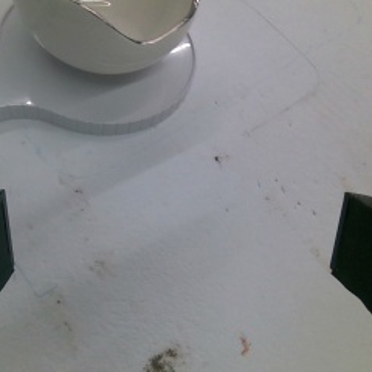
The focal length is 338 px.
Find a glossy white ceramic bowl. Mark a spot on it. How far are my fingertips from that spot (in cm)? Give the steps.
Where the fingertips would meet: pixel (166, 208), depth ≈ 11.4 cm
Glossy white ceramic bowl: pixel (107, 30), depth ≈ 20.4 cm
Ahead = object depth − fingertip depth = 20.4 − 11.4 = 9.0 cm
Right of the fingertips ≈ -2.8 cm
Down from the fingertips ≈ -10.2 cm
Straight-line distance = √(ahead² + right² + down²) = √(9.0² + (-2.8)² + (-10.2)²) = 13.9 cm
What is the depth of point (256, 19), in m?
0.356
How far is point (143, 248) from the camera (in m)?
0.233
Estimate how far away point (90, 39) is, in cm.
21.2
